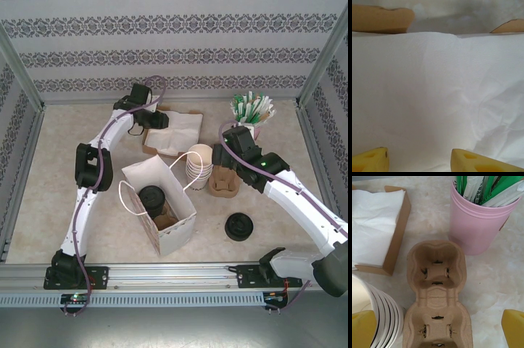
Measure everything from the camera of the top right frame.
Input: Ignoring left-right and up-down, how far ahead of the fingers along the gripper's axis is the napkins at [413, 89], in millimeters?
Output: 25 mm ahead.
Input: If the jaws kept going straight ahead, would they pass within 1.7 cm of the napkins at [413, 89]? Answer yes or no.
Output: no
